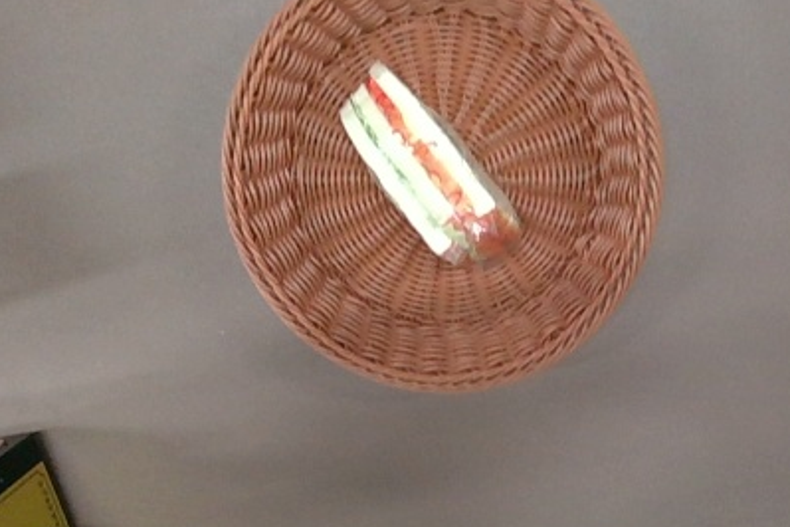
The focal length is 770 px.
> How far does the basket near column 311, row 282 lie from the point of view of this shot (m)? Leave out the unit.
0.558
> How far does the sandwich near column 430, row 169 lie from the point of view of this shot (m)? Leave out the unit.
0.460
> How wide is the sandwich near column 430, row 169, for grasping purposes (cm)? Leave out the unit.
5.2
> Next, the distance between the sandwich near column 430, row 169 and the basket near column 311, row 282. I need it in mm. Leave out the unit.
146
